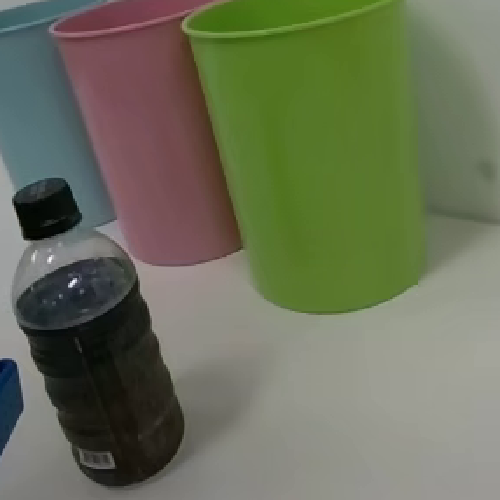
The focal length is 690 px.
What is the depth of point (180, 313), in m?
0.557
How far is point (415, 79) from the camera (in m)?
0.583
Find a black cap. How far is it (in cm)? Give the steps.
Location: (46, 208)
Endpoints: (18, 217), (74, 199)
Apparent span = sqrt((74 - 18)^2 + (217 - 199)^2) = 59 px
Actual span: about 3.0 cm
Depth = focal length * actual span / apparent span = 690 * 3.0 / 59 = 35.1 cm
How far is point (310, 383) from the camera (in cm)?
45.7
